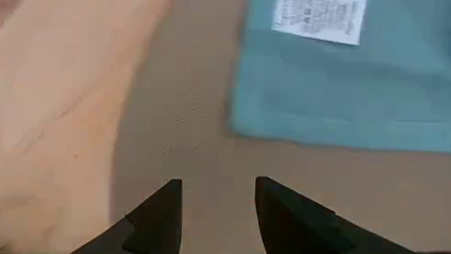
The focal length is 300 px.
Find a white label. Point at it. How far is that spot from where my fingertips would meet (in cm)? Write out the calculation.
Where the fingertips would meet: pixel (220, 191), depth ≈ 11.0 cm
White label: pixel (321, 11), depth ≈ 14.6 cm
Forward = object depth − fingertip depth = 14.6 − 11.0 = 3.6 cm
Right of the fingertips ≈ 5.4 cm
Down from the fingertips ≈ -8.2 cm
Total distance = √(forward² + right² + down²) = √(3.6² + 5.4² + (-8.2)²) = 10.5 cm
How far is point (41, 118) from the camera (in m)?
0.155
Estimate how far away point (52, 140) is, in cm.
15.6
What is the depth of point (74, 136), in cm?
15.6
